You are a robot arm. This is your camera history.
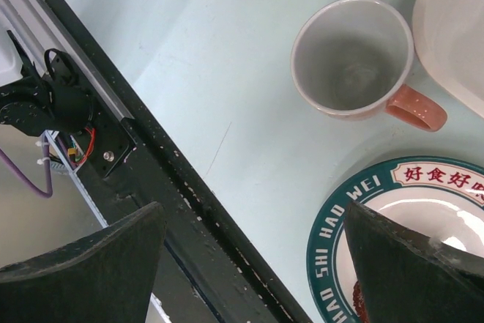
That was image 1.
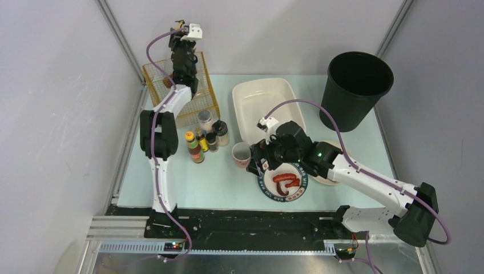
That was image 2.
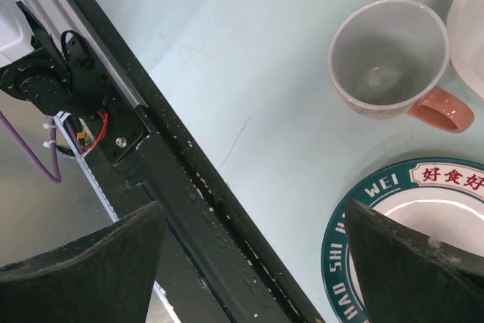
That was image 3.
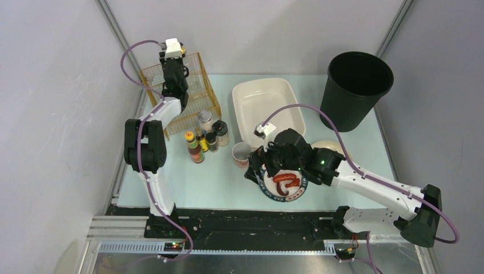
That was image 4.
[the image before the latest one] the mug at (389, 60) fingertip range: 8.9 in
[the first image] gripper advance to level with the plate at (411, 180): 3.5 in
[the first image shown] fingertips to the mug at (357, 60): 8.1 in
